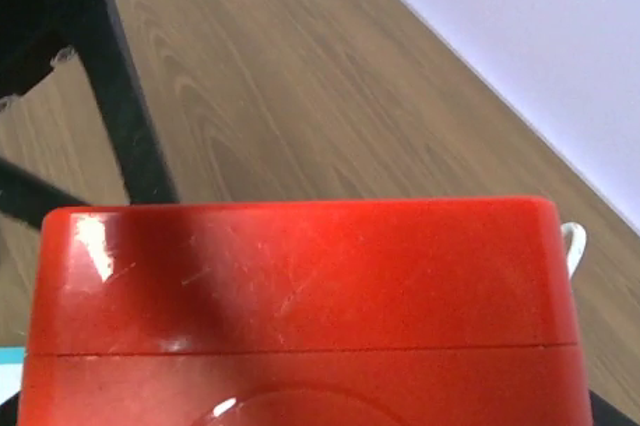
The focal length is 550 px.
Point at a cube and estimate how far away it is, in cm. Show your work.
Location: (303, 319)
Edges: (27, 355), (582, 355)
Size in pixels = 582 - 27 = 555 px
Physical size ≈ 5.6 cm
Distance = focal length × physical size / size in pixels = 550 × 5.6 / 555 = 5.5 cm
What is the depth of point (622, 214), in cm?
45.4
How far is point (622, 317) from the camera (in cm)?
36.4
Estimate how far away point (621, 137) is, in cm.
44.9
